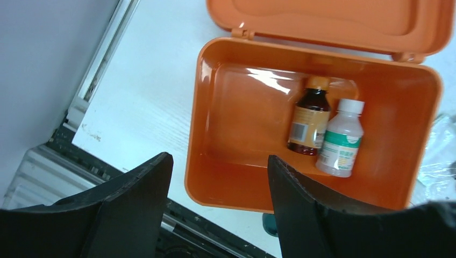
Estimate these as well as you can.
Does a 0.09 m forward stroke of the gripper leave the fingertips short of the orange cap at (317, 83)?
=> Yes.
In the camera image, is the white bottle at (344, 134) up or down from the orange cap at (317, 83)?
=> down
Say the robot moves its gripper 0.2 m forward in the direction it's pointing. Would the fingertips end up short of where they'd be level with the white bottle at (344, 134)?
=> No.
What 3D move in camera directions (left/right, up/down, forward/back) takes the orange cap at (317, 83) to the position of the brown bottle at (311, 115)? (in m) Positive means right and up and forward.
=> -0.009, -0.040, -0.001
